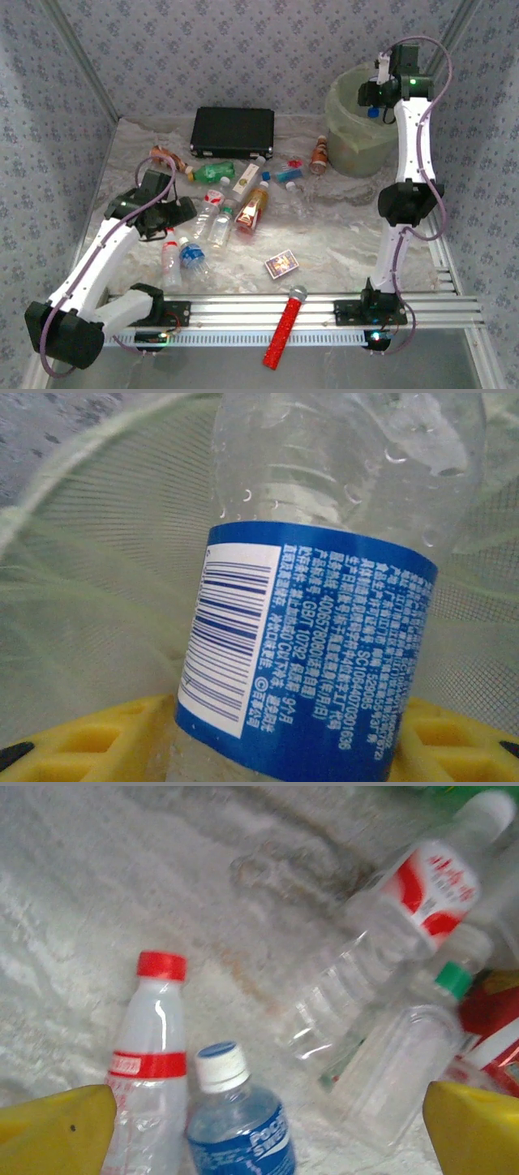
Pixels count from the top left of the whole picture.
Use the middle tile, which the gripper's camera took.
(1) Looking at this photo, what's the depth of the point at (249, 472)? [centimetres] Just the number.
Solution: 8.0
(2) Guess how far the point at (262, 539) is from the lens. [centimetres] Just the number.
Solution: 6.0
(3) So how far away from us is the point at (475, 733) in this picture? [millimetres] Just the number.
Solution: 65
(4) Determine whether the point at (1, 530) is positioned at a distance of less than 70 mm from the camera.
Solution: No.
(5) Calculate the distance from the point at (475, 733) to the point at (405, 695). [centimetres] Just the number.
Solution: 1.8
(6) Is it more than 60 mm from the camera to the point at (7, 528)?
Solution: Yes.
